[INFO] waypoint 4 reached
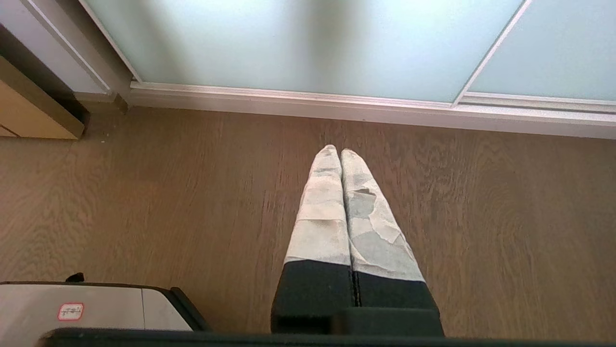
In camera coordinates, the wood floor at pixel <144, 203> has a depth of 747 mm.
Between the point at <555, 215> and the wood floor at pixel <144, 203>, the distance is 1031 mm.
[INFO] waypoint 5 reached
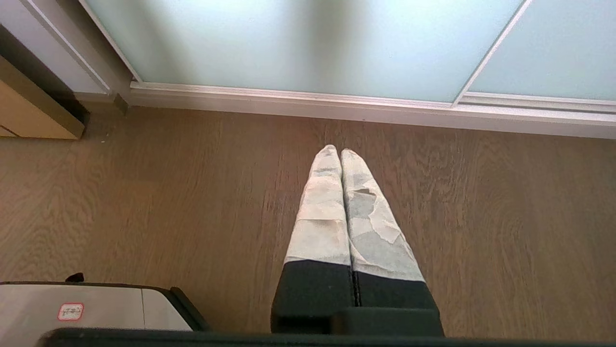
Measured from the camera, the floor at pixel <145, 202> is 747 mm away.
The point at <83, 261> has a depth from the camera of 689 mm.
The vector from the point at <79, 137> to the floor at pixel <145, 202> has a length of 264 mm.
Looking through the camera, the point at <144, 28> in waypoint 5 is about 633 mm away.
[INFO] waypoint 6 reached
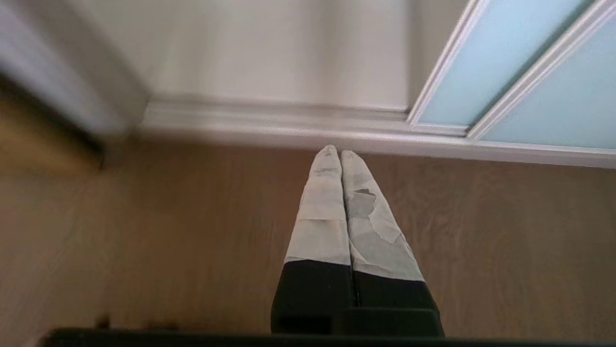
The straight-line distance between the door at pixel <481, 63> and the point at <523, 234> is 506 mm.
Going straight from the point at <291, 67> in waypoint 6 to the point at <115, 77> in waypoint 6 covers 451 mm.
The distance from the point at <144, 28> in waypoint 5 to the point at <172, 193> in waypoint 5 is 371 mm.
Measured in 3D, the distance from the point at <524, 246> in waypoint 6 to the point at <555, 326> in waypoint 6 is 195 mm.
